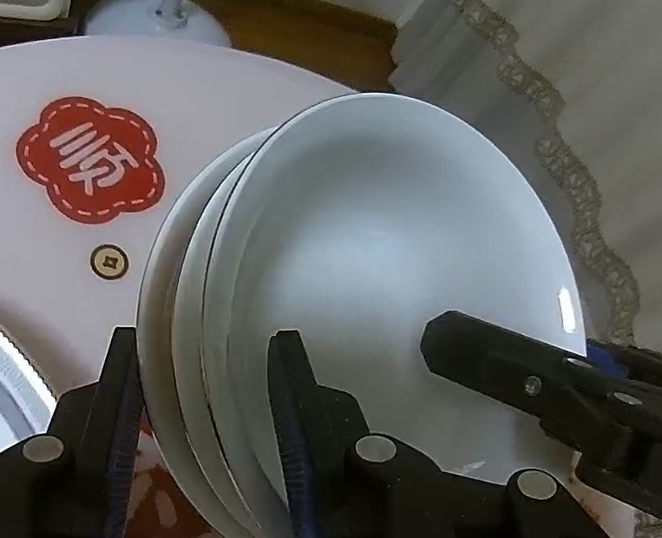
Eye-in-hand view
Looking at this photo, what's the depth of the curtain at [594, 36]? No need to be exact.
=> 965 millimeters
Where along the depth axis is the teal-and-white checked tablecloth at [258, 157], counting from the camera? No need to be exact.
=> I can't answer that: there isn't a teal-and-white checked tablecloth in the photo.
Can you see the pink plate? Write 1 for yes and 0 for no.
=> 0
